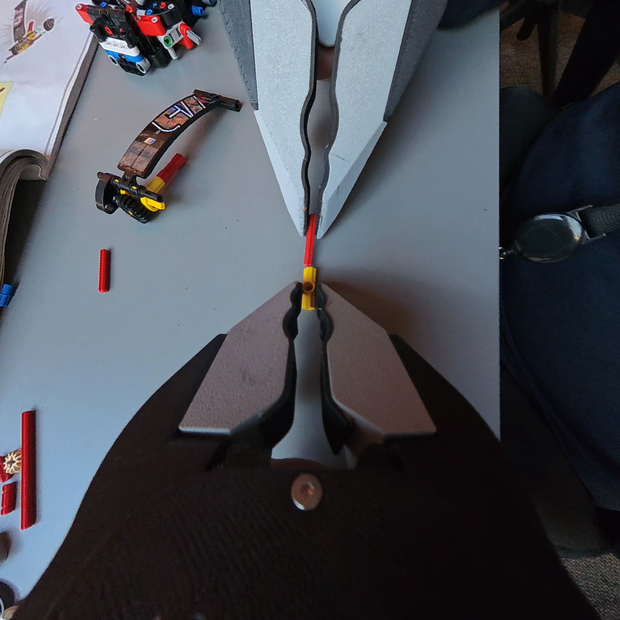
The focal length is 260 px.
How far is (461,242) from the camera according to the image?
0.15 meters

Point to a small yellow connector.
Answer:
(308, 285)

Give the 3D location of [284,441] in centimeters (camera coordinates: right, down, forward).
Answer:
(-1.3, 7.0, 13.9)

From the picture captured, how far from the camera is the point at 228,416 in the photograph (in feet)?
0.22

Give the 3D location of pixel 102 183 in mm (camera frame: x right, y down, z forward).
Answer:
(-134, -82, 168)

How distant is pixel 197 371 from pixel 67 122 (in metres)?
0.28

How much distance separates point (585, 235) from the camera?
147 millimetres

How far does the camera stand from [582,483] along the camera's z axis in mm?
202

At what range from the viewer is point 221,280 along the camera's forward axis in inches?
6.56

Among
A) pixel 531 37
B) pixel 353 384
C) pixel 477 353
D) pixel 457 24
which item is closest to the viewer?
pixel 353 384

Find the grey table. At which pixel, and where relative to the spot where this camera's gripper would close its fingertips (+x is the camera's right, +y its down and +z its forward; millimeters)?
(419, 268), offset (63, -9, -3)

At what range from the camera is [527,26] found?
0.88m

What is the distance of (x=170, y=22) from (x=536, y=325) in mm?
358

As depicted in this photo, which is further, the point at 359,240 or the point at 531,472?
the point at 531,472

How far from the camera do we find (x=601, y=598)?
0.66 meters

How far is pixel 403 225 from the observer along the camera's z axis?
15.7 cm

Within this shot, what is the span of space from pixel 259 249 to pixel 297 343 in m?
0.07

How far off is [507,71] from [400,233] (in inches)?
51.38

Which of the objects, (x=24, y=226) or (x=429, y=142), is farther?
(x=24, y=226)
